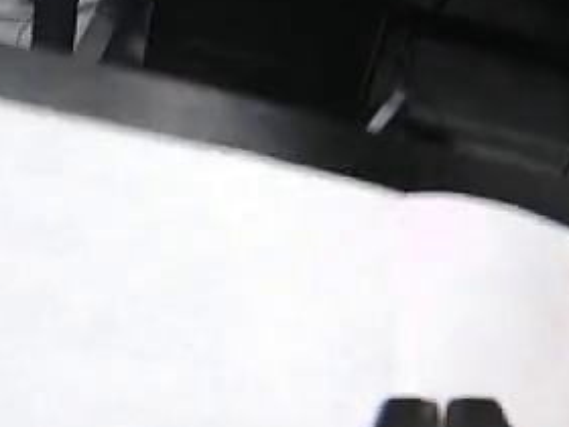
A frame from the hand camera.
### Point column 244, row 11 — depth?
1.731 metres

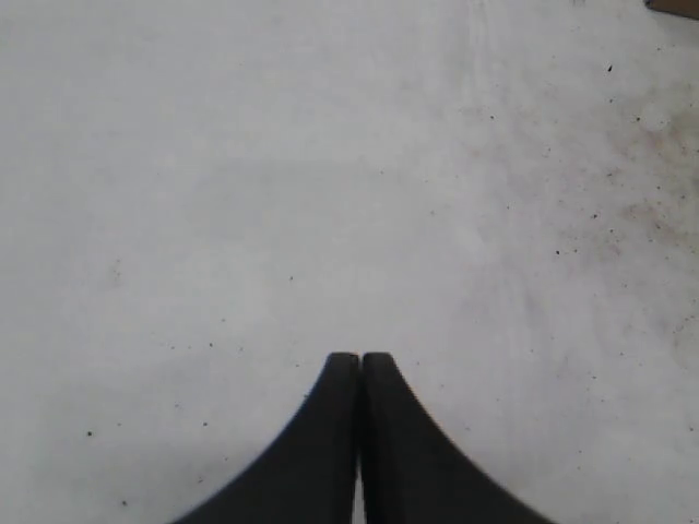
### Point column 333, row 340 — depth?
0.179 metres

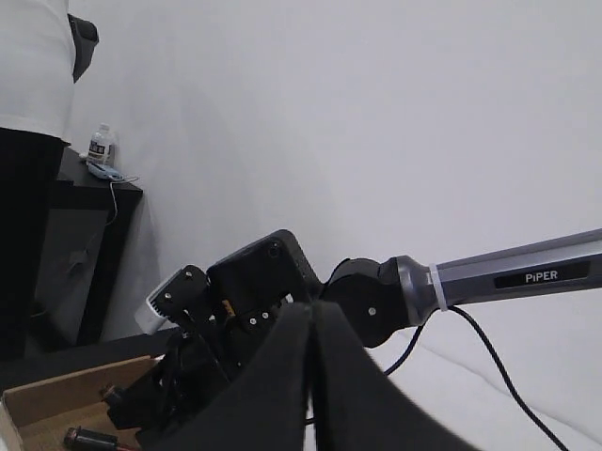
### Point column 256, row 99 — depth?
1.131 metres

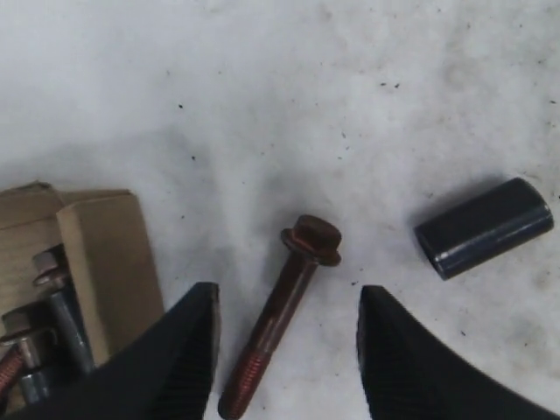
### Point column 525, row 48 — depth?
0.132 metres

